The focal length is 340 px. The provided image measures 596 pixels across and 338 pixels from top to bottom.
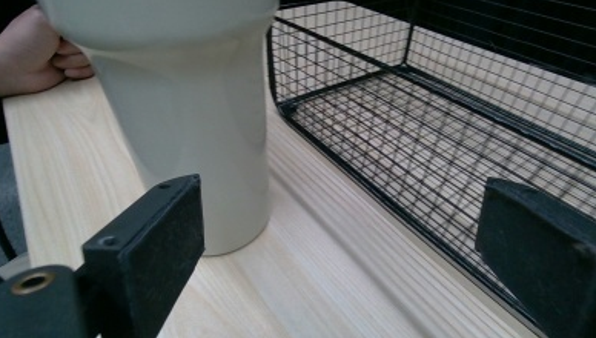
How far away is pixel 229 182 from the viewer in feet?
0.611

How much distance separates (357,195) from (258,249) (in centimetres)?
9.0

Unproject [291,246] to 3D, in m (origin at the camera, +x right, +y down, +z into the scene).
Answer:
(-0.004, 0.053, 0.228)

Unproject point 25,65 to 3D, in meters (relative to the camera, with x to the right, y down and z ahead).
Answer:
(-0.287, -0.109, 0.355)

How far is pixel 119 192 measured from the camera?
0.868ft

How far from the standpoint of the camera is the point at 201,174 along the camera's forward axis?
17.5cm

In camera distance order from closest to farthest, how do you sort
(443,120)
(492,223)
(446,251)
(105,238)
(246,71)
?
(105,238) < (492,223) < (246,71) < (446,251) < (443,120)

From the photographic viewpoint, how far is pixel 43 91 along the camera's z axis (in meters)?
0.388

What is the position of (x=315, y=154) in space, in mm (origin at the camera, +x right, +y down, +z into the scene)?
(16, -13, 305)

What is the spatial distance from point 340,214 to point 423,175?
0.087 m

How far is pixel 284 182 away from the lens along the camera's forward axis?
0.276m

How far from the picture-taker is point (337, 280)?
209 millimetres

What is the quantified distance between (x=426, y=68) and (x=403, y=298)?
346mm

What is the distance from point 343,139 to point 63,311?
286mm

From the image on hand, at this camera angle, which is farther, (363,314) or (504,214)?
(363,314)

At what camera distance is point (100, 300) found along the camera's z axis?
6.0cm

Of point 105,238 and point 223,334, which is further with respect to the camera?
point 223,334

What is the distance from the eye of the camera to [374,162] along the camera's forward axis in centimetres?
29.4

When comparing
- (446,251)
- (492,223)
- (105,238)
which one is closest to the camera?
(105,238)

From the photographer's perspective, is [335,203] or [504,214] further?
[335,203]

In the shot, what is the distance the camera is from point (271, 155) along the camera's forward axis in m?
0.303

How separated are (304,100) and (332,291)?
0.747 ft

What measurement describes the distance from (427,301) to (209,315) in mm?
128
